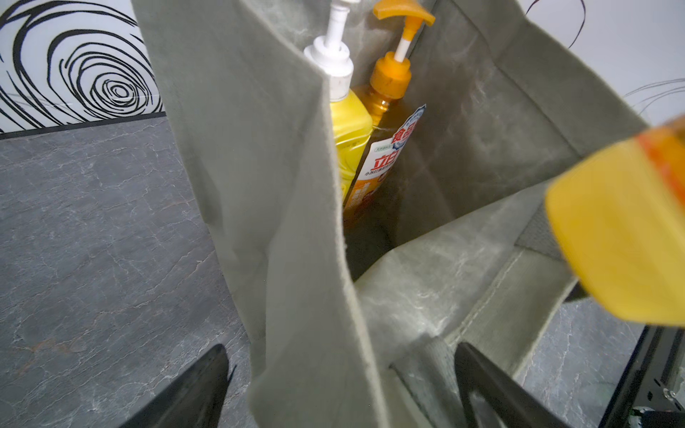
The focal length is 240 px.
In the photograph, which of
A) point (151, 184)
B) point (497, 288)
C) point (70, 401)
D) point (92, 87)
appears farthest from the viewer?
point (92, 87)

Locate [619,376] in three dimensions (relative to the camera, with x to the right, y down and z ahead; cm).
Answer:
(44.3, 23.8, 37.8)

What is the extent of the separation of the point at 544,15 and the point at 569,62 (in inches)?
22.42

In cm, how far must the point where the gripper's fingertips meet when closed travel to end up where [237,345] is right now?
23.2

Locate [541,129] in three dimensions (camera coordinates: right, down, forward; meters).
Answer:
(0.139, -0.056, 0.165)

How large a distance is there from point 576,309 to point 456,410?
509mm

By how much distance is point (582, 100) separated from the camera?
0.475ft

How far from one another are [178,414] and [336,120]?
160 mm

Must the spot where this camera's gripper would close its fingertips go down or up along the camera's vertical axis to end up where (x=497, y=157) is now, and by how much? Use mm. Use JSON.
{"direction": "up", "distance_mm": 95}

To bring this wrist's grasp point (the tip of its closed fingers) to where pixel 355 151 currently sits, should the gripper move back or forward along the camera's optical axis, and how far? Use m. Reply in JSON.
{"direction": "forward", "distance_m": 0.105}

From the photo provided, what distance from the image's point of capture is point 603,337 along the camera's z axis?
1.337ft

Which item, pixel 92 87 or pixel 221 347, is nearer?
pixel 221 347

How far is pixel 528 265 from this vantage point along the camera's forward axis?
134mm

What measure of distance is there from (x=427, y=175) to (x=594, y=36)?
523mm

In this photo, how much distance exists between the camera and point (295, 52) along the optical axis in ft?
0.230

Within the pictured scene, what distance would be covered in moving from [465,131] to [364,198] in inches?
5.55

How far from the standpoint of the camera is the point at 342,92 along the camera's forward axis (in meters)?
0.164

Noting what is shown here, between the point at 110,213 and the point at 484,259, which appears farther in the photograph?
the point at 110,213

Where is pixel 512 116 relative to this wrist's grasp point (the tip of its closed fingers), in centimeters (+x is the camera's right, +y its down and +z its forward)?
(12.8, -12.0, 8.3)

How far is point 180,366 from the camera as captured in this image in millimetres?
254

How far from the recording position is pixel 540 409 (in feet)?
0.202

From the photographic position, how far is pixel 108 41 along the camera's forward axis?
0.345 m

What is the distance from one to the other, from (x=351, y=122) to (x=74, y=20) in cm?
42.2

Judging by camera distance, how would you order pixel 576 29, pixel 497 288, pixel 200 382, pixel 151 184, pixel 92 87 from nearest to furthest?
pixel 200 382 < pixel 497 288 < pixel 151 184 < pixel 92 87 < pixel 576 29

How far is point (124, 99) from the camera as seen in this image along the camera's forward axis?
400mm

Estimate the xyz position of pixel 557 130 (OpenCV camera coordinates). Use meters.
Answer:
(0.144, -0.054, 0.158)

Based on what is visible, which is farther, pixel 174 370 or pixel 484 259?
pixel 174 370
